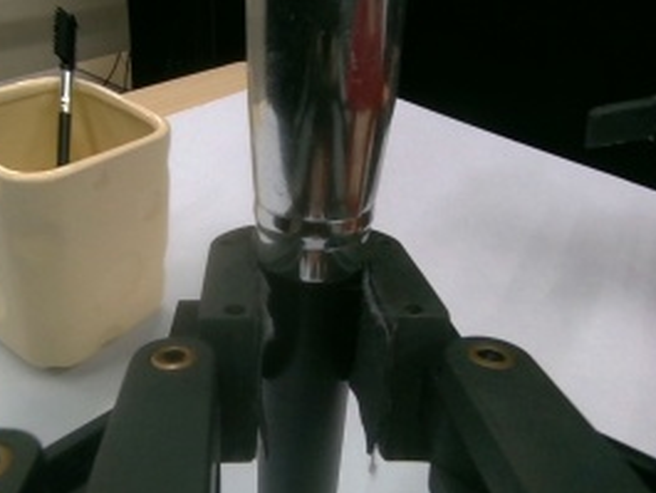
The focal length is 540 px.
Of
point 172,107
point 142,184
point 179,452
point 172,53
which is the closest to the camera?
point 179,452

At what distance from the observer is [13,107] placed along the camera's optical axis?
22.7cm

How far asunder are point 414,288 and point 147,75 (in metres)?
1.490

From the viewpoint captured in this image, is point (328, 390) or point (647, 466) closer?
point (647, 466)

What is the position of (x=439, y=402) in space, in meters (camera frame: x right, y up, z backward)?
(0.014, -0.020, -0.073)

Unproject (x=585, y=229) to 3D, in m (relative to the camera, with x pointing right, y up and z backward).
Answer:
(0.200, 0.014, -0.454)

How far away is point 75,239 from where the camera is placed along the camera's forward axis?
195 mm

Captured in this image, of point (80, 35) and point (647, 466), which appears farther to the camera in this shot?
point (80, 35)

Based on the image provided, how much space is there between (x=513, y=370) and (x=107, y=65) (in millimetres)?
2031

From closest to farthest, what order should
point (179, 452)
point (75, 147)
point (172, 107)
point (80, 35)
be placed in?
point (179, 452) → point (75, 147) → point (172, 107) → point (80, 35)

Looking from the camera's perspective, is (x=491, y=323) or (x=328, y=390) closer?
(x=328, y=390)

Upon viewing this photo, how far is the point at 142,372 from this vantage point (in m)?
0.064

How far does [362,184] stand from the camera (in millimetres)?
79

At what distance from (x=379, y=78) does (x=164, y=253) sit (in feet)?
0.669

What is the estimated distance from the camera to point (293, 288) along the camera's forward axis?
0.084m

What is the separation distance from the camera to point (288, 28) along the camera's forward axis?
67 mm

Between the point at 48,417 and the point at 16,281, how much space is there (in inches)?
2.53

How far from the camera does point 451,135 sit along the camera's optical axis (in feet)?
1.840

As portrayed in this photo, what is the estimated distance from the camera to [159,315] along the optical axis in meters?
0.280

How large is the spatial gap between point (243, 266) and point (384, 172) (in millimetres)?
390

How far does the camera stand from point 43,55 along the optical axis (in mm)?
1495

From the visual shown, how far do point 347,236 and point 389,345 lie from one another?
0.057ft

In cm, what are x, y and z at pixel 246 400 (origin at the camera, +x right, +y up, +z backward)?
(-1.2, -2.2, -7.6)
